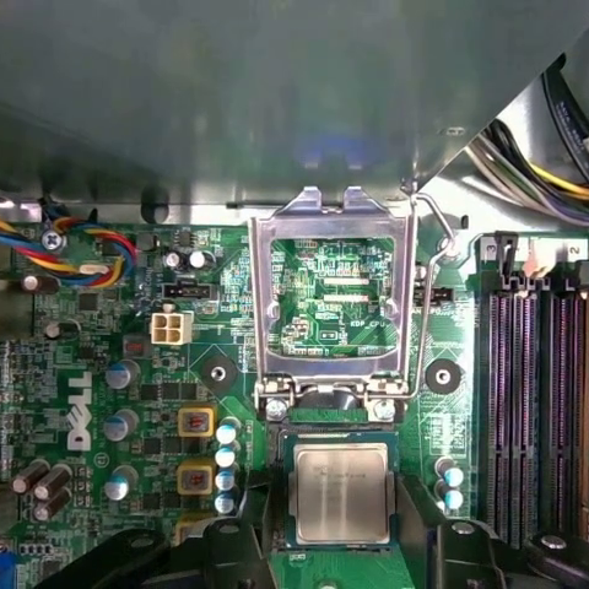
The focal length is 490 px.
- true width of the cpu: 29 mm.
- sensor-to-dark socket distance: 155 mm.
- real distance the cpu located at (341, 490) to the dark socket located at (279, 482): 20 mm.
- lens-to-cpu distance: 155 mm.
